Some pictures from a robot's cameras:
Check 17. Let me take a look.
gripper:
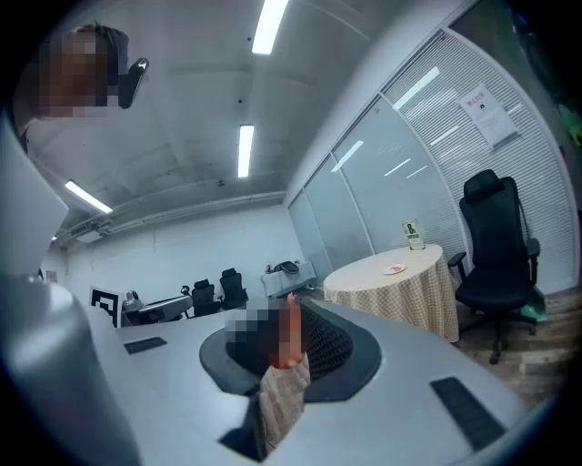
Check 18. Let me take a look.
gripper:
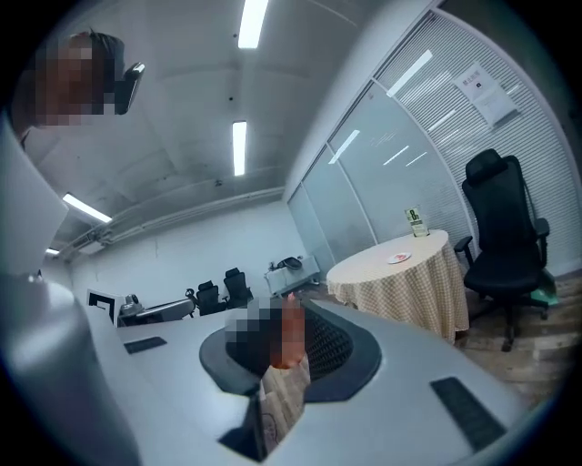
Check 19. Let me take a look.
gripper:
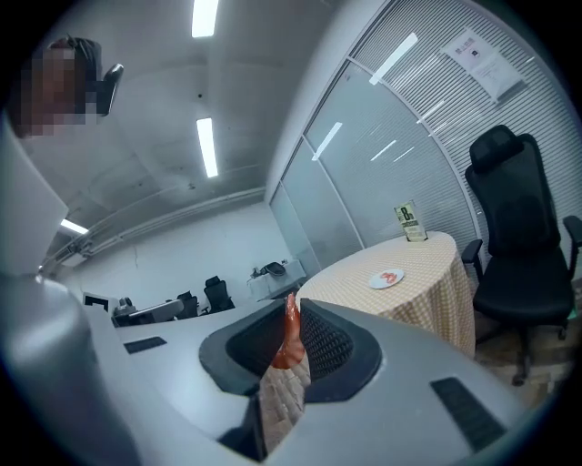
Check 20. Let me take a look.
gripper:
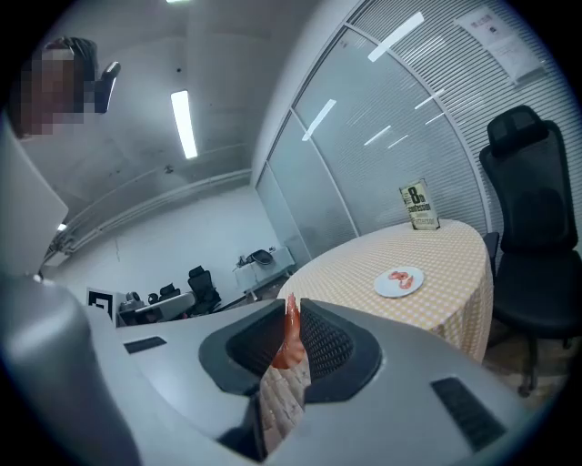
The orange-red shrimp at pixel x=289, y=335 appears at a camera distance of 0.09 m.
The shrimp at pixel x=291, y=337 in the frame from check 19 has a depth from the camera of 0.09 m.
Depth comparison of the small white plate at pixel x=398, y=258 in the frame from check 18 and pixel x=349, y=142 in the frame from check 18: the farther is pixel x=349, y=142 in the frame from check 18.
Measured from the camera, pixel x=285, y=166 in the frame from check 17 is 3.38 m away.
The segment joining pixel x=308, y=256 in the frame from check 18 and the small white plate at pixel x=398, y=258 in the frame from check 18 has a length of 2.91 m.
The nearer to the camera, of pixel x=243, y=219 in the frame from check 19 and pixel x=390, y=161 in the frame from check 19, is pixel x=390, y=161 in the frame from check 19.
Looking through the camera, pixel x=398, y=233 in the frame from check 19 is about 1.07 m away.
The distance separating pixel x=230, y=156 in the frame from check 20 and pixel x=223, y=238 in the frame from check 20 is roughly 1.98 m.
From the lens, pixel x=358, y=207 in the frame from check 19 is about 1.37 m away.
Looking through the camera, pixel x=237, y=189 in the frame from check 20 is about 3.24 m away.
